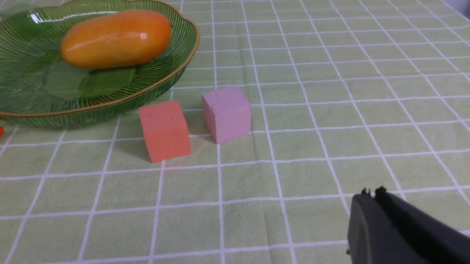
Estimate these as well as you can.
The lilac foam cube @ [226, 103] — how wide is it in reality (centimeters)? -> 4.7 centimeters
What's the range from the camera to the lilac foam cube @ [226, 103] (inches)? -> 11.6 inches
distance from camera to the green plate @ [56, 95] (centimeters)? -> 35.6 centimeters
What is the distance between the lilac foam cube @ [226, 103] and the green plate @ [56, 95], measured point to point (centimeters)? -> 19.4 centimeters
